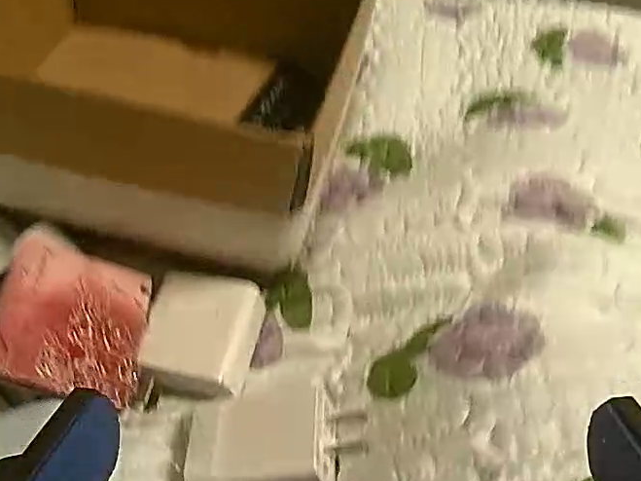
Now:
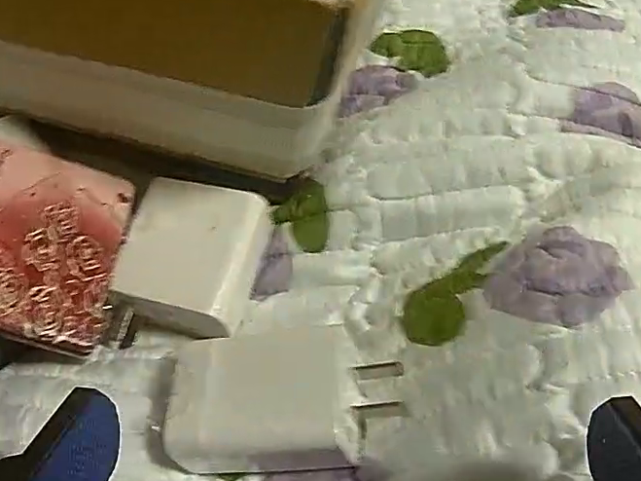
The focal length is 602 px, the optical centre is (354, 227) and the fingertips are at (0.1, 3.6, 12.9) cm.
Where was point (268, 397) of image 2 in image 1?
[263, 441]
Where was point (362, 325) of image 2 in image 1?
[337, 386]
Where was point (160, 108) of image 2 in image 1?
[170, 216]
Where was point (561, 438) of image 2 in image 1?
[481, 465]
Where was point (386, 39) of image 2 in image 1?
[359, 145]
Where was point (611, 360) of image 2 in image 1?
[523, 406]
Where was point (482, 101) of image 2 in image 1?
[436, 199]
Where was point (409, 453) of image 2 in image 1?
[371, 480]
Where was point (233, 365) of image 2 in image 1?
[236, 419]
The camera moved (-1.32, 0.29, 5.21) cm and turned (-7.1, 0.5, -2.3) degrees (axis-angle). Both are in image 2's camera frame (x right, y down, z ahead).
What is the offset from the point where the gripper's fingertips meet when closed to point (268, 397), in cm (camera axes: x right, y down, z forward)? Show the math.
Same point in image 1: (263, 441)
Lens distortion: too large to triangulate
Estimated depth ~ 15.6 cm
Right of the camera ~ -2.3 cm
Down from the camera ~ 4.6 cm
Offset = (right, down, depth) - fingertips = (-2.3, 4.6, 15.6) - (0.1, 3.6, 12.9) = (-2.4, 1.0, 2.7) cm
Between the fingers? no
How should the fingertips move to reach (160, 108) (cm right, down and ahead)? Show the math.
Same point in image 1: (170, 216)
Lens distortion: too large to triangulate
Estimated depth ~ 19.3 cm
Right of the camera ~ -6.5 cm
Down from the camera ~ -4.0 cm
Offset = (right, down, depth) - fingertips = (-6.5, -4.0, 19.3) - (0.1, 3.6, 12.9) = (-6.6, -7.6, 6.4) cm
Between the fingers? no
